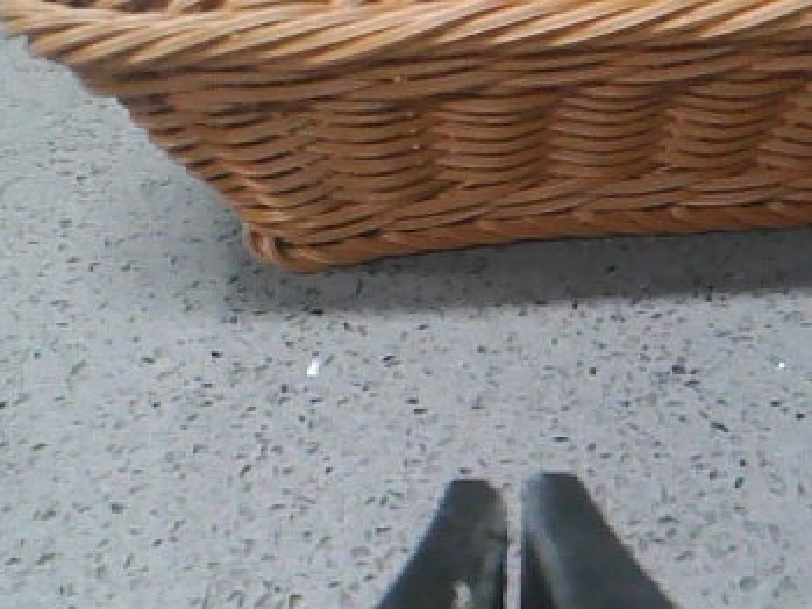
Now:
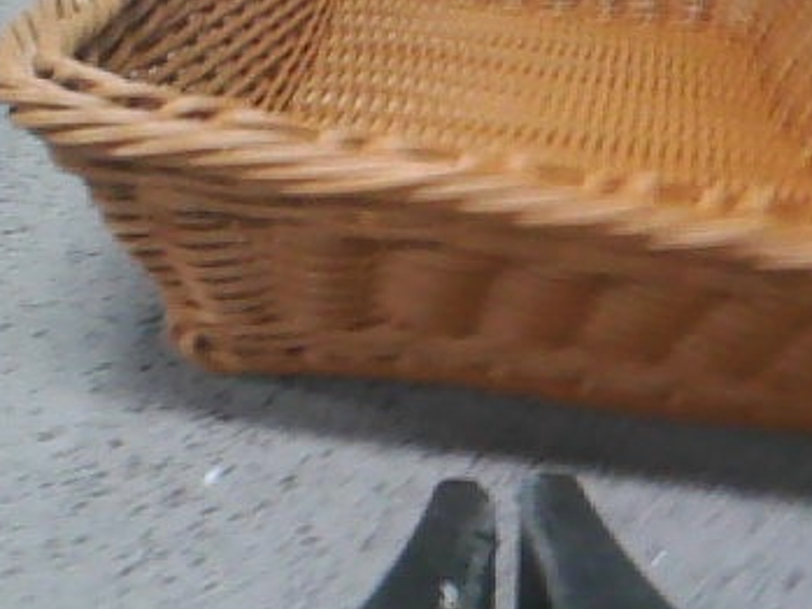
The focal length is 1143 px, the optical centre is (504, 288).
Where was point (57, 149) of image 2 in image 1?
[82, 73]
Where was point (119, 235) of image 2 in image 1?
[170, 151]
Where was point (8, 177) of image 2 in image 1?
[73, 127]
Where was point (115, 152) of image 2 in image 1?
[132, 60]
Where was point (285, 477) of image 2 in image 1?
[385, 357]
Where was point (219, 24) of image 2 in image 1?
out of view
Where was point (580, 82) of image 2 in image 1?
out of view
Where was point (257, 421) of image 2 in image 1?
[349, 310]
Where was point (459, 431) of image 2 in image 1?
[555, 280]
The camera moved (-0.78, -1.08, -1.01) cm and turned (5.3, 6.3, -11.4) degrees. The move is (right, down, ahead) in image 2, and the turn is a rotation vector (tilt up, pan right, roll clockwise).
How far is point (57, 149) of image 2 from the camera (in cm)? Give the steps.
Match in image 1: (82, 73)
Lens distortion: small
With the camera's turn undone = (82, 73) rotated by (-5.3, -6.3, 11.4) degrees = (-15, 79)
Shift in x = -15 - 57 = -72 px
Pixels from centre = -15 - 504 = -519 px
Depth = (focal length * move right - pixels from centre * move ahead) / shift = (1143 * (-0.78) - (-519) * (-1.01)) / (-72) = (-891.54 - 524.19) / (-72) = -1415.73 / (-72) = 19.7 cm
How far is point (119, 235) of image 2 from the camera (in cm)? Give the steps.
Match in image 1: (170, 151)
Lens distortion: small
With the camera's turn undone = (170, 151) rotated by (-5.3, -6.3, 11.4) degrees = (58, 176)
Shift in x = 58 - 119 = -61 px
Pixels from centre = 58 - 504 = -446 px
Depth = (focal length * move right - pixels from centre * move ahead) / shift = (1143 * (-0.78) - (-446) * (-1.01)) / (-61) = (-891.54 - 450.46) / (-61) = -1342 / (-61) = 22.0 cm
